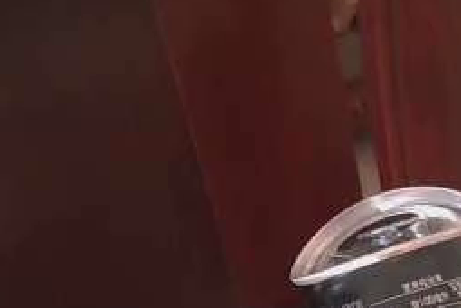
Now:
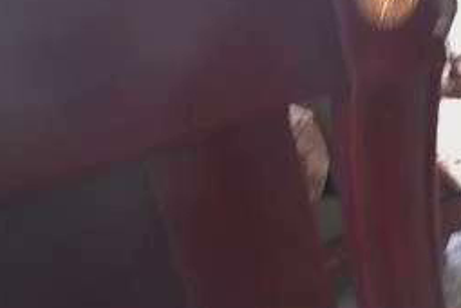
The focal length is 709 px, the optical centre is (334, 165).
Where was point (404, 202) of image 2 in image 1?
out of view
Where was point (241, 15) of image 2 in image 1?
out of view
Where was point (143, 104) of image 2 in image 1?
out of view
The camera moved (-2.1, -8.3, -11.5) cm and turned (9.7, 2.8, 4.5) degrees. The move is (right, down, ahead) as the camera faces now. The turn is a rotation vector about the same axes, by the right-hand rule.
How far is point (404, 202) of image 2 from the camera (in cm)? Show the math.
Match in image 1: out of view, so can't triangulate
Depth by eye ≈ 50.5 cm
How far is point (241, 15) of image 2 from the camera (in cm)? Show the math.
Match in image 1: out of view, so can't triangulate
Depth by eye ≈ 38.1 cm
